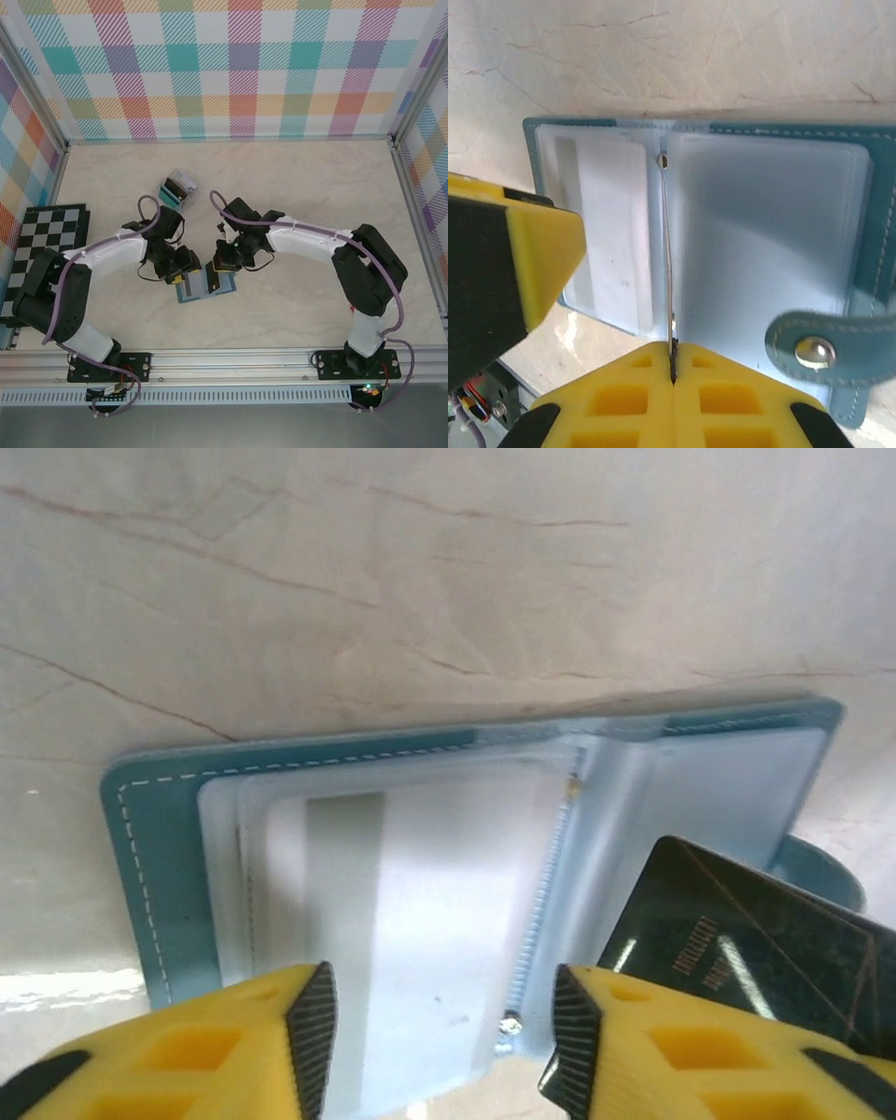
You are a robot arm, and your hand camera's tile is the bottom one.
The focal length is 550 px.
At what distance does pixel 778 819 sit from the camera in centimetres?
14.0

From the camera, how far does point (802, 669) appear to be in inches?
5.02

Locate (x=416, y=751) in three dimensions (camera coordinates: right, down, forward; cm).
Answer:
(-0.4, -0.6, 9.1)

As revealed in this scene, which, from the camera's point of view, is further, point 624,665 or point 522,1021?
point 522,1021

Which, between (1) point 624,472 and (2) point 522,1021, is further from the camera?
(2) point 522,1021

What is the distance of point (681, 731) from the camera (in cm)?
11.2

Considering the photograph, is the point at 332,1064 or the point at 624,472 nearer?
the point at 624,472

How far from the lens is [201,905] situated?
0.088m

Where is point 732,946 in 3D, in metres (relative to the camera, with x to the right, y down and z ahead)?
(0.053, 0.029, 0.099)

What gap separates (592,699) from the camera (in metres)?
0.107

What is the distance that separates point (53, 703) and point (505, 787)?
2.71 inches

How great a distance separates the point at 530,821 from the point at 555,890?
2.1 cm

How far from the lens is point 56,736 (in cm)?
7.3

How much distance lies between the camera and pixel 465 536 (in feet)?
0.268

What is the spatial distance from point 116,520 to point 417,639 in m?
0.042

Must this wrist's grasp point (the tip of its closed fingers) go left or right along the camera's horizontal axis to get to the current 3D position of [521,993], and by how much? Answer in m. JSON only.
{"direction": "right", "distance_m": 0.019}

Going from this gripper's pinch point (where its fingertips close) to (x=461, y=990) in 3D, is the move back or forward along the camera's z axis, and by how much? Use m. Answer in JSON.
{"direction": "forward", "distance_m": 0.028}

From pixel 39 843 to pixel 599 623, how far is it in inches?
3.83

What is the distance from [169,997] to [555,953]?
0.082 metres

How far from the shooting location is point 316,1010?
88mm

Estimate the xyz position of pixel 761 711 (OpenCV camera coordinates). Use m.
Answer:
(0.074, -0.017, 0.127)

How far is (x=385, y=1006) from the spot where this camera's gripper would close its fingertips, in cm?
2.6

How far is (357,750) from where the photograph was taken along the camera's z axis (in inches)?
3.43

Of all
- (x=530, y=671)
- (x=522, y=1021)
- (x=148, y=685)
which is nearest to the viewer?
(x=148, y=685)

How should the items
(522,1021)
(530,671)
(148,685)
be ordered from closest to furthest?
(148,685) → (530,671) → (522,1021)

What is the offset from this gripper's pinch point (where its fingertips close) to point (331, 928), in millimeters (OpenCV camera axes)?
(-20, -10, 5)

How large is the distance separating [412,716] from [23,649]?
0.054 meters
